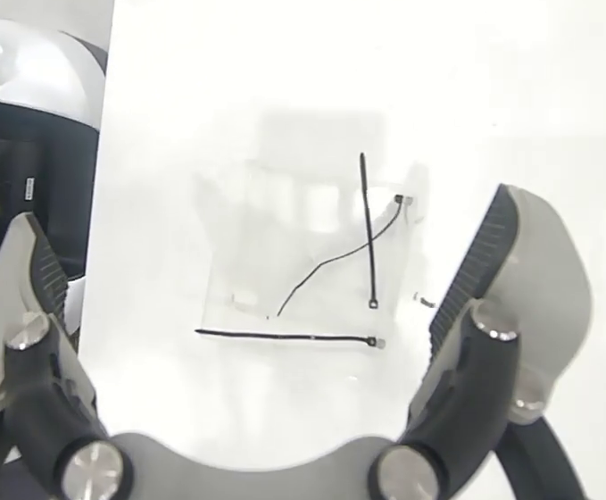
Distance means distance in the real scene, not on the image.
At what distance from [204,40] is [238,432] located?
0.775ft

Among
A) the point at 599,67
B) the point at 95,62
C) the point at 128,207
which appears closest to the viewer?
the point at 599,67

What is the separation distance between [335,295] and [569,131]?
14.3 cm

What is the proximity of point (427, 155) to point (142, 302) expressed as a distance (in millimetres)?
188

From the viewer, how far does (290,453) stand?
0.875 ft

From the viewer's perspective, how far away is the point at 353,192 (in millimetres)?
237

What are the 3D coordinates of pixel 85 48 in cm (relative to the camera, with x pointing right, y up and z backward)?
(-37.6, 35.3, -66.9)

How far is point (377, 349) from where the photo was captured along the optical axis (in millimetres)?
250

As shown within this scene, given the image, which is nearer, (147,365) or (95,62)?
(147,365)

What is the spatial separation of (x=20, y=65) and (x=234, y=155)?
1.936ft

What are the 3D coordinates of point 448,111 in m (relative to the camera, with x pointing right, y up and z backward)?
(0.077, 0.072, -0.224)

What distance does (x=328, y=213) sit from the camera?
241 mm

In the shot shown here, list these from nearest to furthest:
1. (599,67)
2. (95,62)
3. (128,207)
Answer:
1. (599,67)
2. (128,207)
3. (95,62)

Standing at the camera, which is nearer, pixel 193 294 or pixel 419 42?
pixel 419 42

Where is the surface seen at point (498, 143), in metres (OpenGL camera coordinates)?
(0.101, 0.054, -0.225)

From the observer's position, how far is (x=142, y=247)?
0.258 m

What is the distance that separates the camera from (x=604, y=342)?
235mm

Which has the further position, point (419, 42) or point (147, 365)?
point (147, 365)

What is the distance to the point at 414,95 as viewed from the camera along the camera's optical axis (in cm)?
22.5

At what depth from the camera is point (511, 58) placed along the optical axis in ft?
0.711

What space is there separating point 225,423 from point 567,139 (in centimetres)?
24.4

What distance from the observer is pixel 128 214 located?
10.07 inches

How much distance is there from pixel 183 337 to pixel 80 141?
618 millimetres
